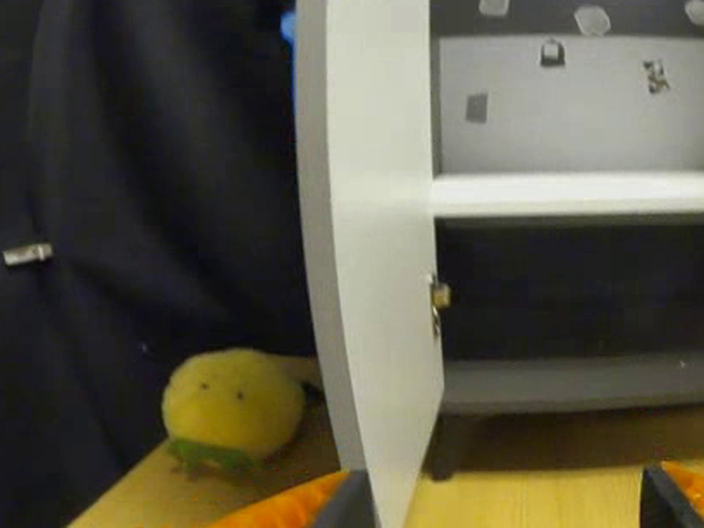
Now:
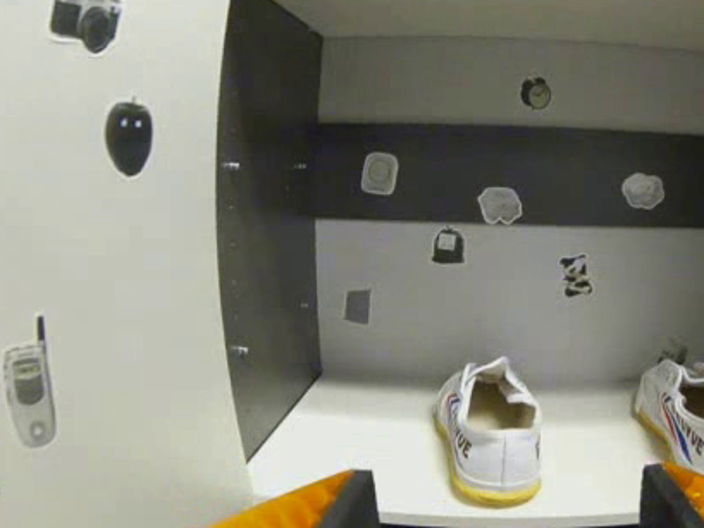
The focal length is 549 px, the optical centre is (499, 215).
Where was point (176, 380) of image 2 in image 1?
[413, 43]
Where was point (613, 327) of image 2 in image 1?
[689, 119]
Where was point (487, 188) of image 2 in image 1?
[582, 7]
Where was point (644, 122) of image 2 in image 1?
out of view
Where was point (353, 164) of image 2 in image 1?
out of view
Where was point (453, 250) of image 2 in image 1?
[556, 56]
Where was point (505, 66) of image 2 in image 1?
out of view
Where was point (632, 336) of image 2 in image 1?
out of view
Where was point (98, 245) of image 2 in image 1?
out of view
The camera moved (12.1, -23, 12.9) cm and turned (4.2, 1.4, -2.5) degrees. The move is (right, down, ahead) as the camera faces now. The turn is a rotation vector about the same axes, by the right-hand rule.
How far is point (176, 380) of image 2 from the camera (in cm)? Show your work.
Match in image 1: (413, 43)
Lens distortion: too large to triangulate
Depth by eye ≈ 27.0 cm
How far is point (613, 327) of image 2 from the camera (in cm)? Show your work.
Match in image 1: (689, 119)
Lens distortion: too large to triangulate
Depth by eye ≈ 63.0 cm
